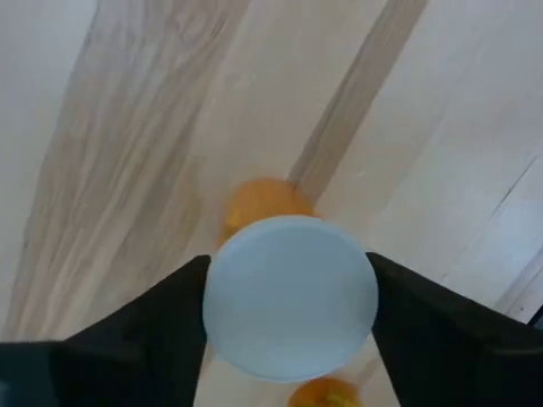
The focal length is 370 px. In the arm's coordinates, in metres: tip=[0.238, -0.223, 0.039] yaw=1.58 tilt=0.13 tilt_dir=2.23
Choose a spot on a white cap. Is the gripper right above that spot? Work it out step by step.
White cap: at (290, 296)
Going straight down, the gripper lands at: (285, 270)
Offset right in the picture ≈ -0.003 m
Offset up in the picture ≈ 0.003 m
Picture right, in the arm's axes = (cos(yaw), sin(yaw)) = (cos(1.58), sin(1.58)) = (-0.009, 1.000)
Picture up, in the arm's axes = (-sin(yaw), cos(yaw)) = (-1.000, -0.009)
Move = offset right × picture right + offset up × picture up = -0.003 × (-0.009, 1.000) + 0.003 × (-1.000, -0.009) = (-0.003, -0.003) m
New position = tip + move = (0.238, -0.223) + (-0.003, -0.003) = (0.235, -0.226) m
Distance to move = √((-0.003)² + (-0.003)²) = 0.004 m
Lined up (within 0.02 m)? 0.004 < 0.02, so yes
